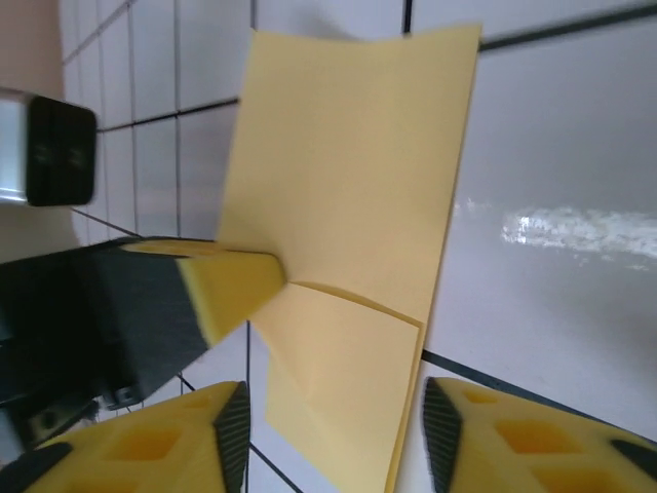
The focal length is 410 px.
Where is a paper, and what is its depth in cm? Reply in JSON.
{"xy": [343, 168], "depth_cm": 16.6}
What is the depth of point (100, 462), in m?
0.060
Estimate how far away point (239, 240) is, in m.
0.233
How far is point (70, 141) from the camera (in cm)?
16.7
